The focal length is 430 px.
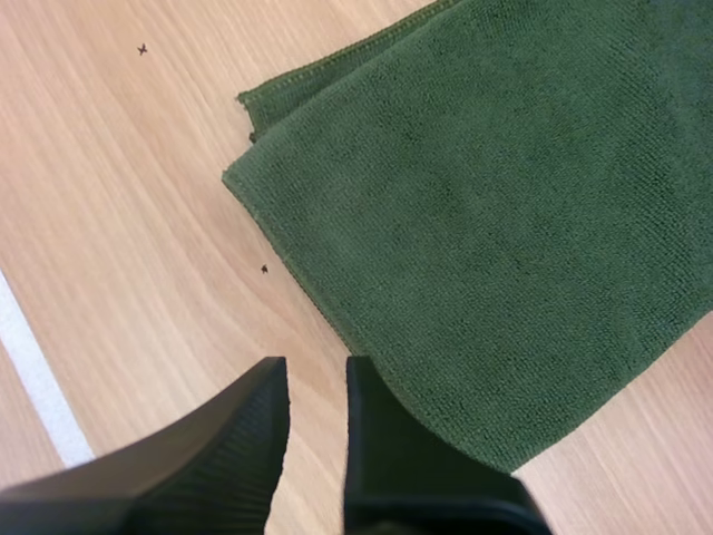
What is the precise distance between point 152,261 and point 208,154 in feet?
0.182

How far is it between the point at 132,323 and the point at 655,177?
246mm

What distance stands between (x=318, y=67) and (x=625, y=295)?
0.174m

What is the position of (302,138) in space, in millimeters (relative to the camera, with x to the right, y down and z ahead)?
(-27, -56, 191)

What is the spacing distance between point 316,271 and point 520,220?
94mm

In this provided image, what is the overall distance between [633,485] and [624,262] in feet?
0.343

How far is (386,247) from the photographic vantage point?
0.190 m

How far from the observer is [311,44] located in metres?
0.212

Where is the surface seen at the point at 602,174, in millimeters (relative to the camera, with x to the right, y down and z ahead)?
(110, -42, 199)

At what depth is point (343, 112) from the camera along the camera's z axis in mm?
195

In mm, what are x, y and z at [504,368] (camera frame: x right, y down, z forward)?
(60, 45, 185)

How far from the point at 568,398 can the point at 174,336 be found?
17.4 centimetres

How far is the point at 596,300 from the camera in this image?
0.191 meters

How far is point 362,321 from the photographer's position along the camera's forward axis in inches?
7.26

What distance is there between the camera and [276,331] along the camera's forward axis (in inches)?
7.65

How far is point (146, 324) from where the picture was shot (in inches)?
7.47

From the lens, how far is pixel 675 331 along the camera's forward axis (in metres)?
0.192

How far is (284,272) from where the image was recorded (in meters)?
0.198
